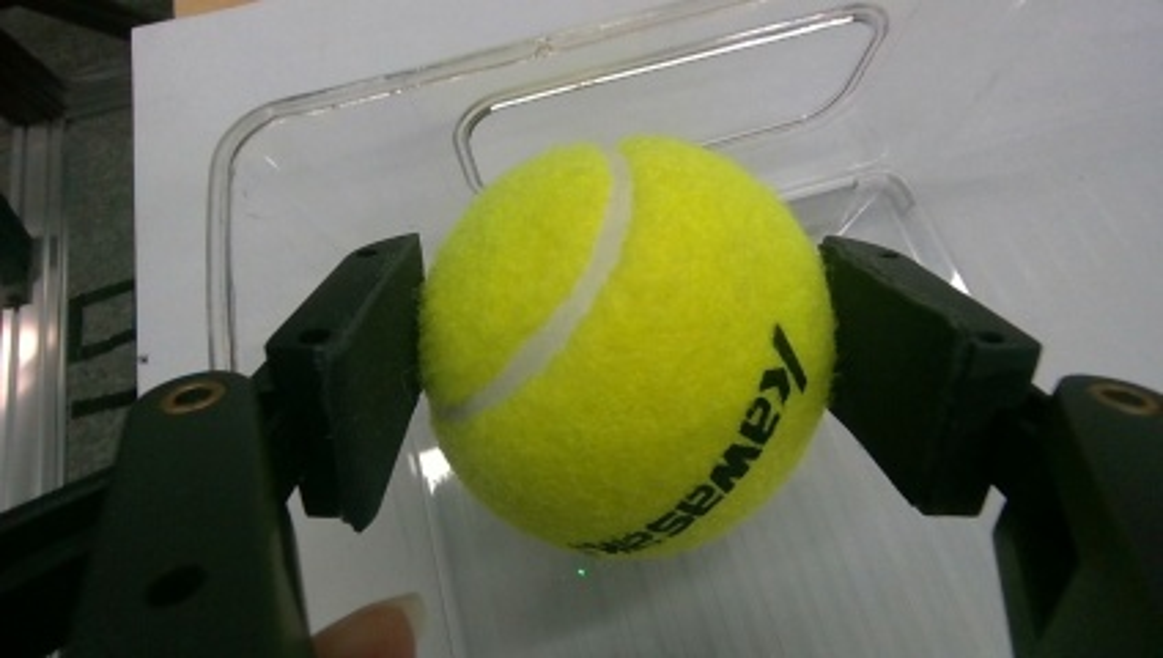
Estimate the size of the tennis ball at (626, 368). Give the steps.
Actual size: about 6.3 cm
Edge pixels: (626, 141), (626, 555)
Size in pixels = 555 - 141 = 414 px
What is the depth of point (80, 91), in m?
1.083
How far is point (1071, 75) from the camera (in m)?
0.176
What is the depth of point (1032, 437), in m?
0.073
